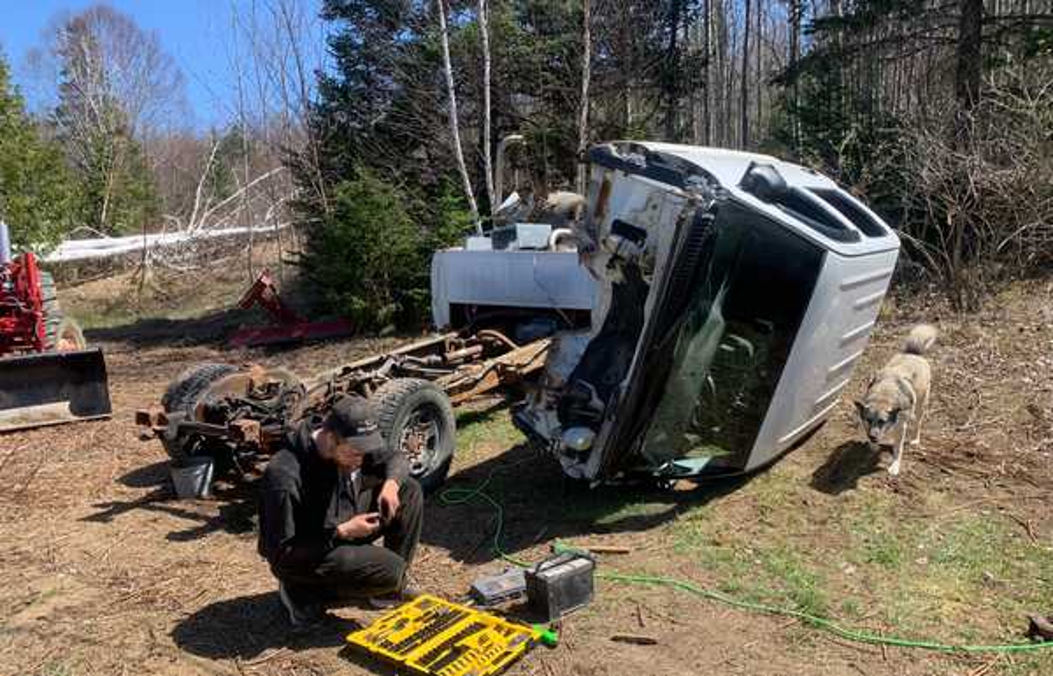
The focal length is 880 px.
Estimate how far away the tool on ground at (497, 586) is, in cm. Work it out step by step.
Opposite edges: (469, 594), (525, 581)
True size ≈ 30.3 cm
Apparent size = √((525 - 469)² + (594 - 581)²) = 57 px
Depth = focal length × true size / apparent size = 880 × 30.3 / 57 = 467.8 cm
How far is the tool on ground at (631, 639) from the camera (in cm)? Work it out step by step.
Opposite edges: (610, 638), (658, 641)
True size ≈ 23.1 cm
Apparent size = √((658 - 610)² + (641 - 638)²) = 48 px
Depth = focal length × true size / apparent size = 880 × 23.1 / 48 = 423.5 cm
